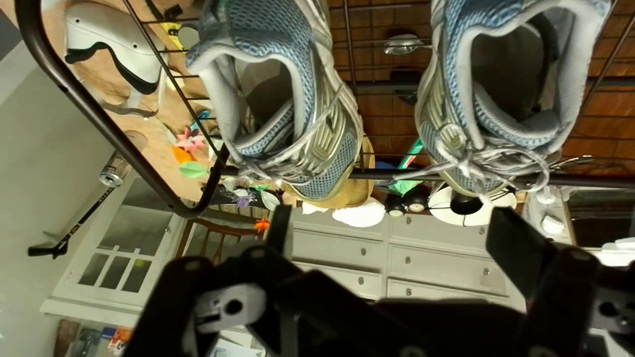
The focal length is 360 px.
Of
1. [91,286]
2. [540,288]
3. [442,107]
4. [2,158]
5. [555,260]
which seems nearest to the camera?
[540,288]

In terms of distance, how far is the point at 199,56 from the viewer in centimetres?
22.1

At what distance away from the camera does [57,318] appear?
216.2 centimetres

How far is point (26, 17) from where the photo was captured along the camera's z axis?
9.56 inches

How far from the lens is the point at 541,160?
0.225 meters

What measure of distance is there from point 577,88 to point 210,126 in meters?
0.821

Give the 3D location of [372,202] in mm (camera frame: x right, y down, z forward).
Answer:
(153, 66, 1056)

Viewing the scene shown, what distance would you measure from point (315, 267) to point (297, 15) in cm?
208.7

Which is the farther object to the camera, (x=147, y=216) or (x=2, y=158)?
(x=147, y=216)

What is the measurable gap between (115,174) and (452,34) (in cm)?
94.9

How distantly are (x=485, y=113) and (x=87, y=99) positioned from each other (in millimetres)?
291

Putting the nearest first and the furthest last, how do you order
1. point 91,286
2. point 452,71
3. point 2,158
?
point 452,71, point 2,158, point 91,286

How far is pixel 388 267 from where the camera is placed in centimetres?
222.5

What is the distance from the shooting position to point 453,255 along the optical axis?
2264 millimetres

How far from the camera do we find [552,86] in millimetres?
230

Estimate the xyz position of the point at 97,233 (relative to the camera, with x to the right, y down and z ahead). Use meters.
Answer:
(-1.420, 0.343, 2.333)

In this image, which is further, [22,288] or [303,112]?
[22,288]

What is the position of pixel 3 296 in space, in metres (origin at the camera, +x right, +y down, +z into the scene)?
(-1.570, 0.580, 1.811)

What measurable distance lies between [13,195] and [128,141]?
1.934m

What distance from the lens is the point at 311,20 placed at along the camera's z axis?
0.864 feet

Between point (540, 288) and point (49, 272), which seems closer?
point (540, 288)

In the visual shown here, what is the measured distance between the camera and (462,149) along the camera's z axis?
244mm

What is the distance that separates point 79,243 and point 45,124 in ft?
2.597
